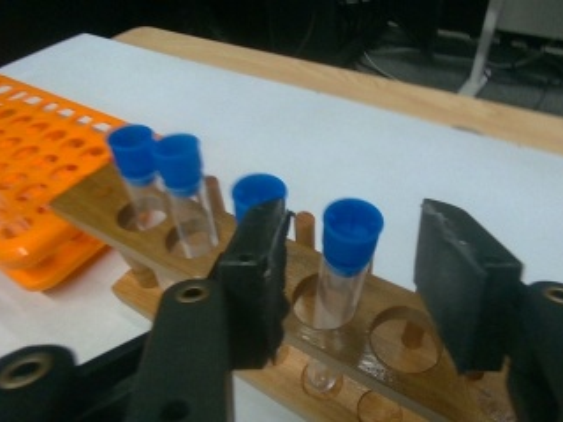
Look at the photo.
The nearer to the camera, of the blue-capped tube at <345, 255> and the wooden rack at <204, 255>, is the blue-capped tube.
